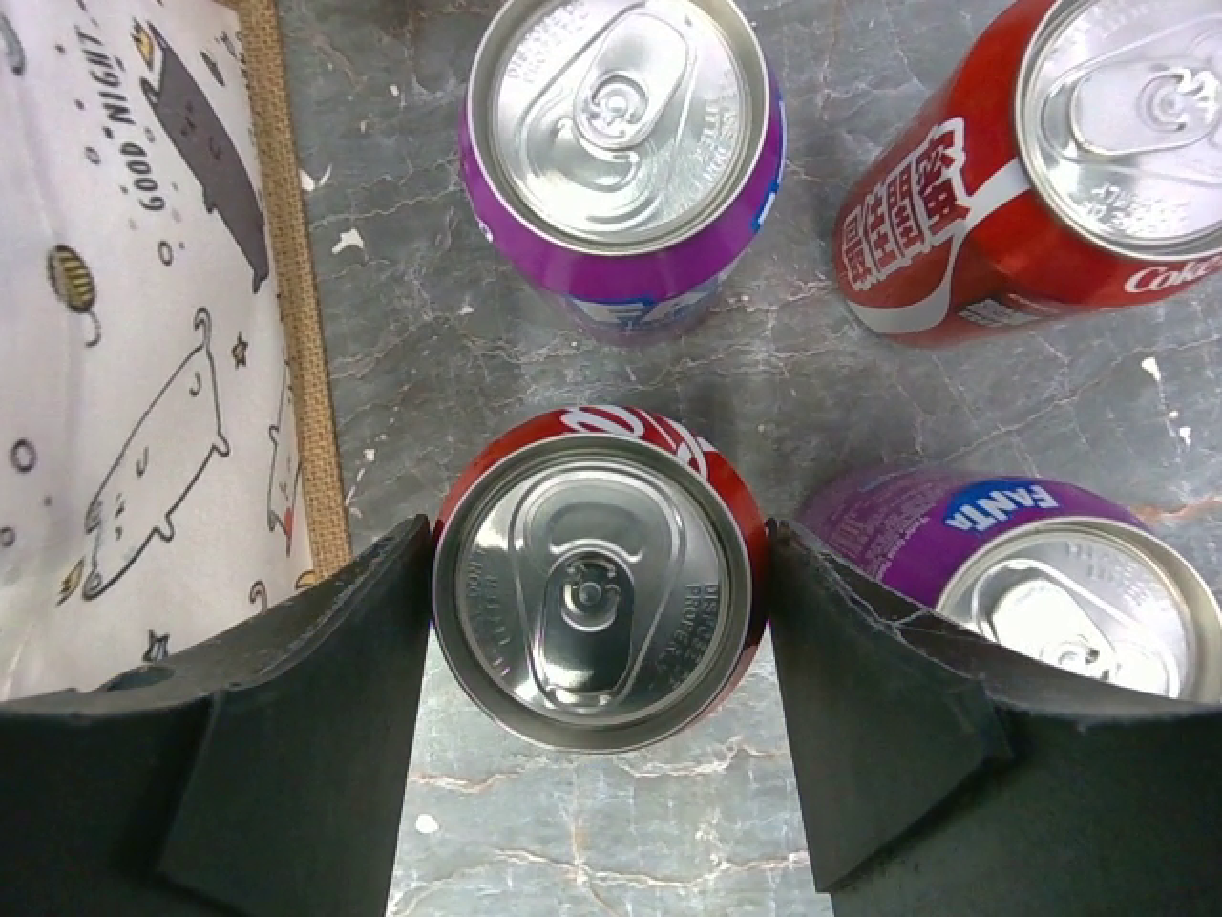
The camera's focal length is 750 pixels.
Input: Any idea how wide the red can seen at (604, 539) is?
a. 3.6 centimeters
b. 5.5 centimeters
c. 12.7 centimeters
d. 8.3 centimeters
Output: b
Input: What's the 3D distance the red can seen at (604, 539) to the purple can seen at (621, 138)?
a. 4.0 centimeters
b. 7.1 centimeters
Output: b
Input: Need depth of the red can seen at (604, 539) from the camera.
a. 12.4 centimeters
b. 6.6 centimeters
Output: a
Input: What is the depth value of the purple can seen at (621, 138)?
a. 4.3 centimeters
b. 13.2 centimeters
c. 7.6 centimeters
d. 2.5 centimeters
Output: b
